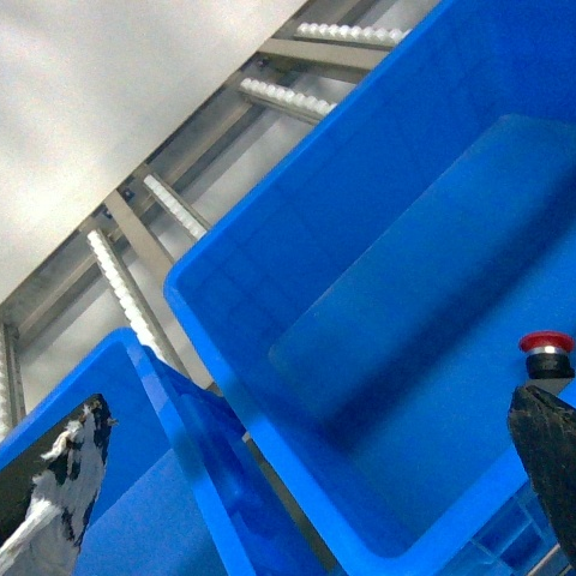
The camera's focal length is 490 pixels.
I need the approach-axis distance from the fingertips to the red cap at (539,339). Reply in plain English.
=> That'd be 22.1 centimeters.
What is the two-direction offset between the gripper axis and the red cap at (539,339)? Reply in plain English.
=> Move 19.3 centimeters to the right and 14.0 centimeters down.
